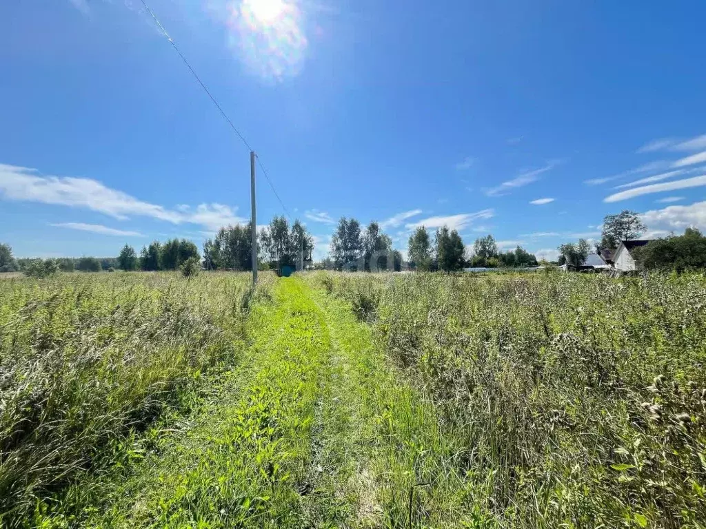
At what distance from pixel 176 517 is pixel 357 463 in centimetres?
165

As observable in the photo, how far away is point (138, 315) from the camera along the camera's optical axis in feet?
17.6

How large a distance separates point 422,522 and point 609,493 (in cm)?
129

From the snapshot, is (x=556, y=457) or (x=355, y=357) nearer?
(x=556, y=457)

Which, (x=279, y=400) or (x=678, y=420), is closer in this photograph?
(x=678, y=420)

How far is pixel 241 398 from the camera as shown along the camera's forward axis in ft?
13.4

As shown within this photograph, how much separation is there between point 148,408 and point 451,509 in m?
3.87

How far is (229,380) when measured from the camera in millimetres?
4754

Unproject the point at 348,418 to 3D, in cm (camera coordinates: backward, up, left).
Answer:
(-374, -212, 6)

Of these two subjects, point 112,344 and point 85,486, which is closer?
point 85,486

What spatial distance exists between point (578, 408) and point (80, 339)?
597cm

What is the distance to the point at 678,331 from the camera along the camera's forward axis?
278 cm

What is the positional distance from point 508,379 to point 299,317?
7.46m

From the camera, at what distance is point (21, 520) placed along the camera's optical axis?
2051 mm

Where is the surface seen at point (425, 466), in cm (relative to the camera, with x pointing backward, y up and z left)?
(-267, -199, -71)

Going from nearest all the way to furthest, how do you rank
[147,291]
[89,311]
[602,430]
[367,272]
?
[602,430] → [89,311] → [147,291] → [367,272]

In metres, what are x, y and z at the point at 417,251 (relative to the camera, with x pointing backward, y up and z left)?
(-57.94, 2.87, -13.75)

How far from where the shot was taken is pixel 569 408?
242 cm

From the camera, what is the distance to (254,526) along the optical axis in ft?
6.95

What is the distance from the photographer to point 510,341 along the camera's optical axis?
4.02m

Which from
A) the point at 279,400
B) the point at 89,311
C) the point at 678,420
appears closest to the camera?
the point at 678,420

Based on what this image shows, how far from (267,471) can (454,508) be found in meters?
1.70

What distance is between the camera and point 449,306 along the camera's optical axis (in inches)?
259
